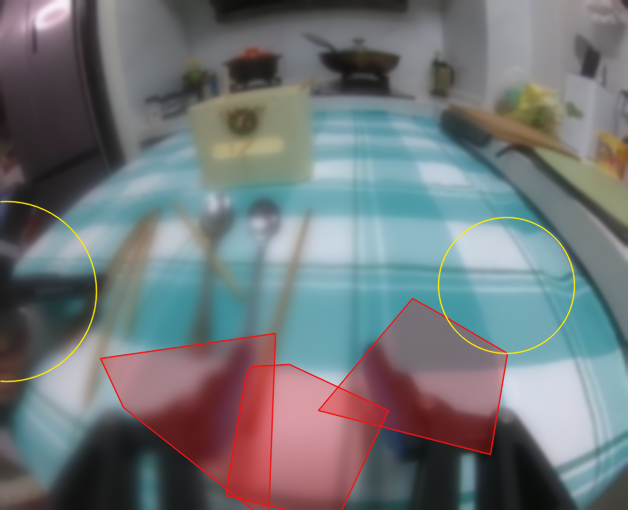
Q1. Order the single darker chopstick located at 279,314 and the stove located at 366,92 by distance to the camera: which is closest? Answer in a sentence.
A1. The single darker chopstick is in front.

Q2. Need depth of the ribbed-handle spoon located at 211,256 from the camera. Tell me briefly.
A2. Close to 23.4 centimetres.

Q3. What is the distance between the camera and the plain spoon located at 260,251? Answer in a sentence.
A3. I'd estimate 24.2 centimetres.

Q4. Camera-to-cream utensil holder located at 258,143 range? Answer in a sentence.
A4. It's about 32.4 centimetres away.

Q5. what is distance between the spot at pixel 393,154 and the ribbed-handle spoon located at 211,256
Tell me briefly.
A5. Estimated: 35.1 centimetres.

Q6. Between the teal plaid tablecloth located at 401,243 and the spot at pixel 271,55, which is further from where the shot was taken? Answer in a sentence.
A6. I'd go with the spot at pixel 271,55.

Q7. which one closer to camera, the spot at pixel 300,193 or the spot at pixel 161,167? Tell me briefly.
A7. Going with the spot at pixel 300,193.

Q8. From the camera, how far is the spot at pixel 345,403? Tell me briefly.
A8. 13.2 centimetres from the camera.

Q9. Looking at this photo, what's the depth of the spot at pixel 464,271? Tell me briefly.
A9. 20.7 centimetres from the camera.

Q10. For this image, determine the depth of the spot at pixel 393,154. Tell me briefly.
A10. Approximately 43.6 centimetres.

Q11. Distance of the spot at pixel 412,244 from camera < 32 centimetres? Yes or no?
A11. yes

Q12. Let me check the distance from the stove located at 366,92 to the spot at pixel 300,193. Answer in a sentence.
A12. The distance is about 71.2 centimetres.

